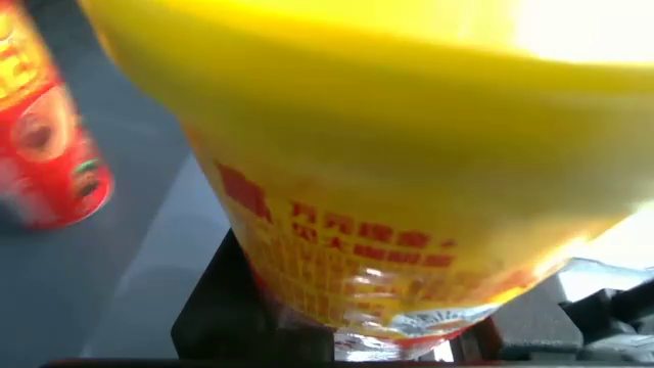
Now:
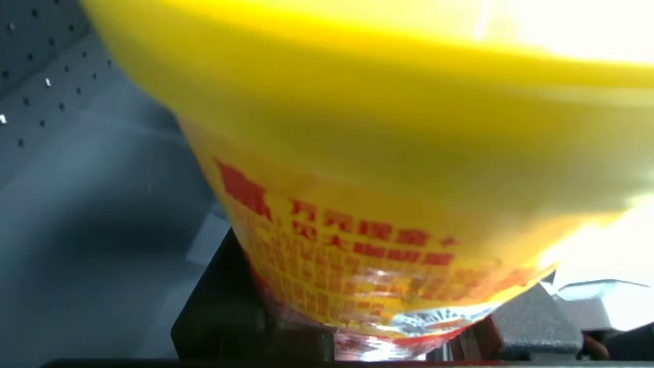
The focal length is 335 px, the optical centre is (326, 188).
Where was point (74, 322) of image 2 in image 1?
[17, 311]
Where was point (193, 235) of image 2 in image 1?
[151, 220]
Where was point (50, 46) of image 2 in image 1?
out of view
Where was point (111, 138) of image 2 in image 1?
hidden
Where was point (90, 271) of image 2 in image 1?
[37, 259]
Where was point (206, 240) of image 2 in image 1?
[165, 225]
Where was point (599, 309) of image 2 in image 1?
[556, 284]
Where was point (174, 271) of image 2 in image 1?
[129, 256]
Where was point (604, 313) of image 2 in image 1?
[561, 288]
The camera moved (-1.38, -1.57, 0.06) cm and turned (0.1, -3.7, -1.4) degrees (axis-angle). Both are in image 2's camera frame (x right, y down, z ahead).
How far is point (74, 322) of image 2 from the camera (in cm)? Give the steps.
Same point in image 1: (17, 311)
Lens distortion: small
With the camera's turn undone = (17, 311) rotated by (-0.1, 3.7, 1.4) degrees = (52, 298)
Parallax in y = 298 - 322 = -24 px
Pixels from centre = 298 - 188 = 110 px
Depth = (focal length * move down - pixels from centre * move ahead) / parallax = (335 * (-1.57) - 110 * 0.06) / (-24) = (-525.95 - 6.6) / (-24) = -532.55 / (-24) = 22.2 cm
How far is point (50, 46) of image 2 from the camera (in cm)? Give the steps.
Same point in image 1: out of view, so can't triangulate
Estimated depth: about 28.6 cm
